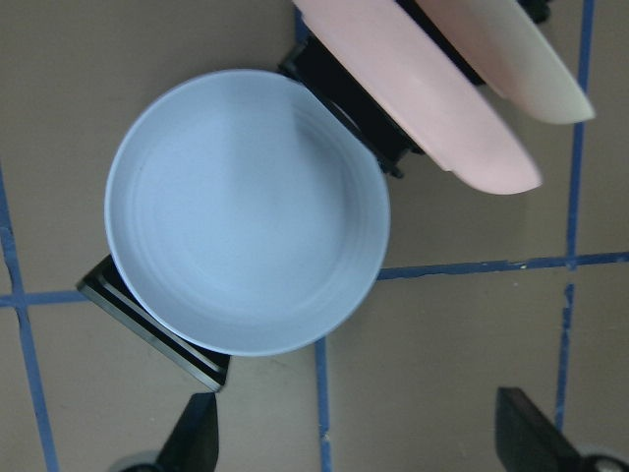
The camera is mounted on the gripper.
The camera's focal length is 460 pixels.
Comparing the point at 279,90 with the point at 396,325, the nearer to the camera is the point at 279,90.
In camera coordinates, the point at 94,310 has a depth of 352 millimetres.
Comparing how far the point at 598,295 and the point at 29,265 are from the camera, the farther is the point at 598,295.
